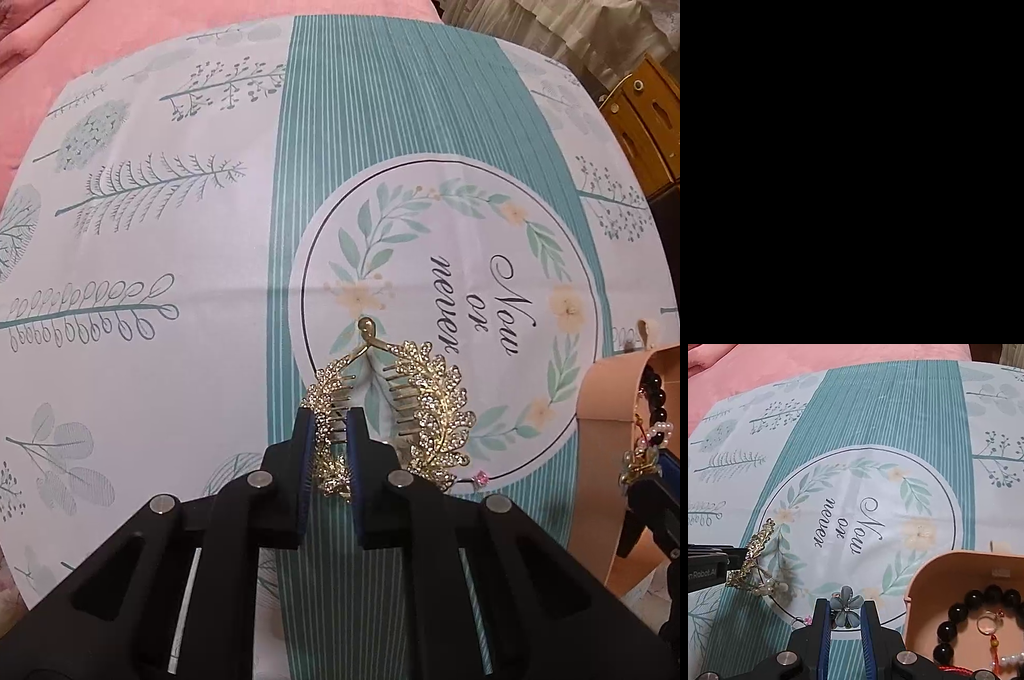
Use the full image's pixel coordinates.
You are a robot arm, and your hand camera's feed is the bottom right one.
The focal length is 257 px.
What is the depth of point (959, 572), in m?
0.164
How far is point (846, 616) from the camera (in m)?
0.133
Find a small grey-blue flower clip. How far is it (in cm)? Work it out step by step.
Location: (844, 606)
Endpoints: (846, 585), (847, 628)
Size in the image = sqrt((847 - 846)**2 + (628 - 585)**2) = 43 px
True size ~ 2.4 cm
Distance from the camera = focal length * true size / size in the image = 257 * 2.4 / 43 = 14.3 cm
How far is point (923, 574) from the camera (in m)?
0.153
